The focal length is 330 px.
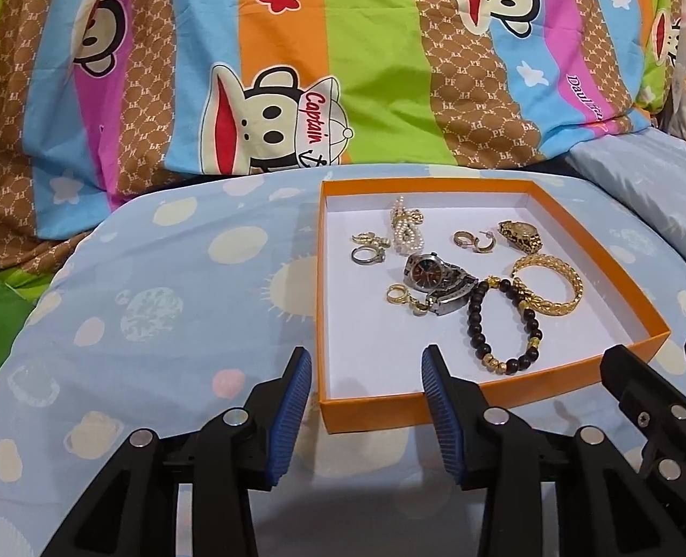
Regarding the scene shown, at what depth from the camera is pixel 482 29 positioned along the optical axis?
41.4cm

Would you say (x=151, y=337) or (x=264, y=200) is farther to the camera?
(x=264, y=200)

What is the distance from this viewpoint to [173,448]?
71 mm

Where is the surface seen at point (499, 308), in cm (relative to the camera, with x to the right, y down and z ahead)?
(10.0, 2.0, 19.5)

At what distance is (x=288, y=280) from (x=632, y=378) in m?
0.205

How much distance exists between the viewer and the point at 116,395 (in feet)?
0.504

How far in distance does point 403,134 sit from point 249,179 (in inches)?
9.06

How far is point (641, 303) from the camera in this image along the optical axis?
0.494 ft

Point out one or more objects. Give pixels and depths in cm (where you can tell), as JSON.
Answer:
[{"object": "pale blue cushion", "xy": [161, 295], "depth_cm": 21.7}, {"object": "gold chain bracelet", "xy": [553, 284]}]

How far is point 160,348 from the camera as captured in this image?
0.595 ft

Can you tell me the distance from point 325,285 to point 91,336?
17.8 cm

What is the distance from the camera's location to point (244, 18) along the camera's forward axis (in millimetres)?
354

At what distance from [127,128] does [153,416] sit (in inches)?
19.05

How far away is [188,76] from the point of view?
15.12 inches

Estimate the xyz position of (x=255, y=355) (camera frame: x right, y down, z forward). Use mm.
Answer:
(-50, 43, 179)

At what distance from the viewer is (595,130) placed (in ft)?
1.312

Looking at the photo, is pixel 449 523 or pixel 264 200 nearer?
pixel 449 523

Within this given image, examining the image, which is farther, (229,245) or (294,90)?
(294,90)
